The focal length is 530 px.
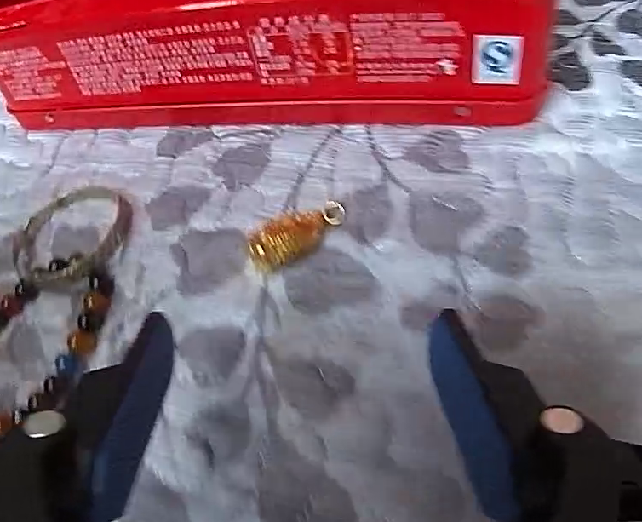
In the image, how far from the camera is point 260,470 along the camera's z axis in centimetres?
12.9

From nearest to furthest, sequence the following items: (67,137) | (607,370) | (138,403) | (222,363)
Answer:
1. (138,403)
2. (607,370)
3. (222,363)
4. (67,137)

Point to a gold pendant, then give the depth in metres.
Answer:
[289,243], 0.162 metres

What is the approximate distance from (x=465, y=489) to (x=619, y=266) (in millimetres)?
80

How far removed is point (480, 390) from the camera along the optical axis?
0.282 feet

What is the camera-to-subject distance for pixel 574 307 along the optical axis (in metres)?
0.138

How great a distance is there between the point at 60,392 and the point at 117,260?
2.02 inches

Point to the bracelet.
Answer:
(29, 354)

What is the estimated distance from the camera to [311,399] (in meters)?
0.137

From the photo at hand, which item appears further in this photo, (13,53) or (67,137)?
(67,137)

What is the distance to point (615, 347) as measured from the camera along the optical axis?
0.423ft

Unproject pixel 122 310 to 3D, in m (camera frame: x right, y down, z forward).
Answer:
(-0.064, 0.017, 0.161)

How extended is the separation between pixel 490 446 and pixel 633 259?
3.86 inches

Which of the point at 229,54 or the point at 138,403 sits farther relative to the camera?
the point at 229,54

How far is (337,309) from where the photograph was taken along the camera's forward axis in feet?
0.496

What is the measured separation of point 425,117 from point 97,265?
12.7cm

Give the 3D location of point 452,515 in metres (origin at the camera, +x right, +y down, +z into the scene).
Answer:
(0.032, 0.063, 0.115)

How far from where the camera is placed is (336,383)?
0.139 meters

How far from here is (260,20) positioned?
0.156 metres
